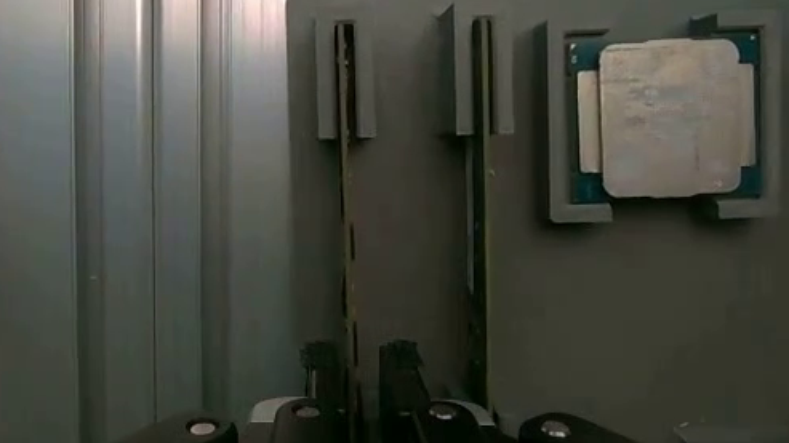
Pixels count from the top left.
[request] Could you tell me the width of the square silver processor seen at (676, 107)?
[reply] 4.3 centimeters
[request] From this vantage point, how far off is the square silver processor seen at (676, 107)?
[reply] 17.2 centimeters
